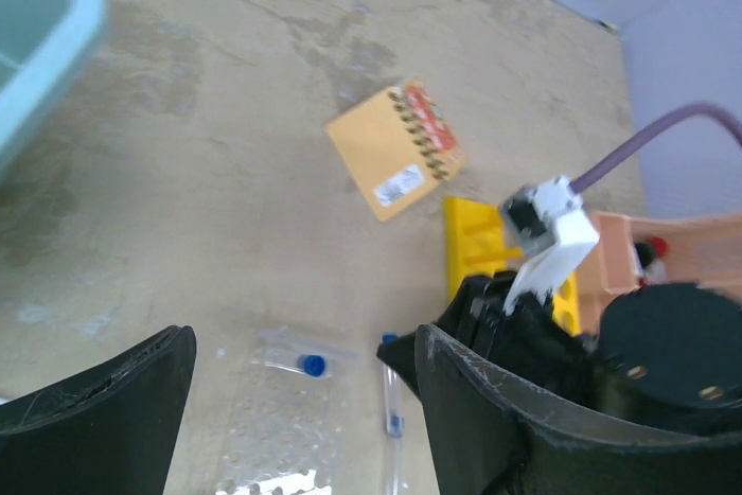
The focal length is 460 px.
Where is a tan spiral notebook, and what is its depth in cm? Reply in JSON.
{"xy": [403, 154], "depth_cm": 43.3}
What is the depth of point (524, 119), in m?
0.582
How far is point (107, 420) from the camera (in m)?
0.089
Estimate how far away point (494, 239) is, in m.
0.493
